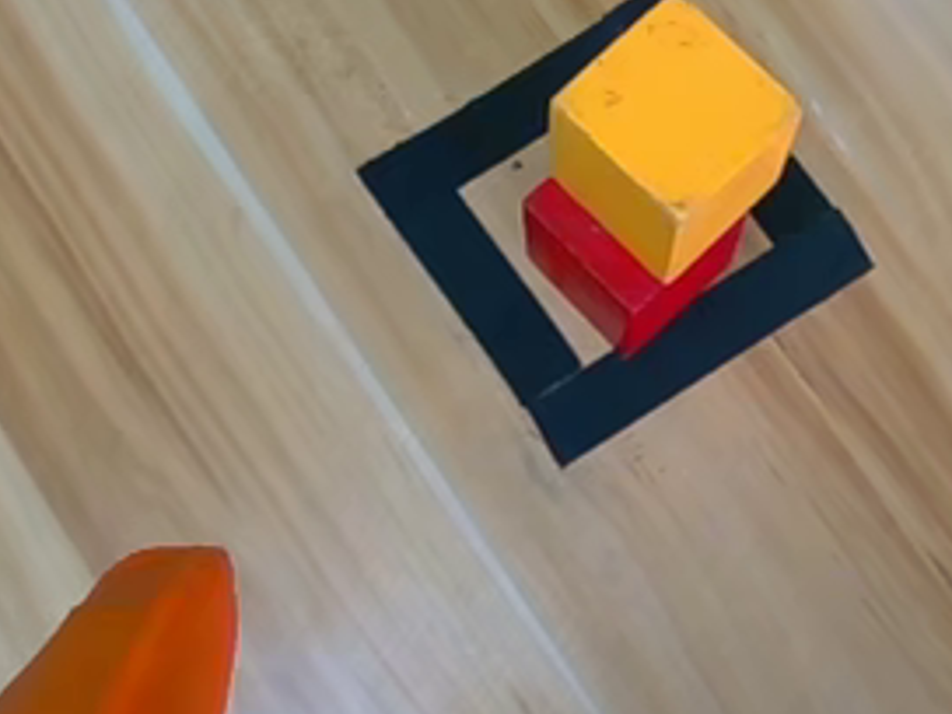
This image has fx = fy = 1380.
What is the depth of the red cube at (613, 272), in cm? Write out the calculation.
True span ≈ 4.7 cm
Opposite edges: (529, 256), (700, 290)
Span in pixels = sqrt((700 - 529)^2 + (290 - 256)^2) = 174 px
Distance from the camera = focal length * true span / span in pixels = 1380 * 4.7 / 174 = 37.3 cm
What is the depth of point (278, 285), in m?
0.37
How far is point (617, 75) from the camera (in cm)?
30.2
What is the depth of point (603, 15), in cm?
38.7
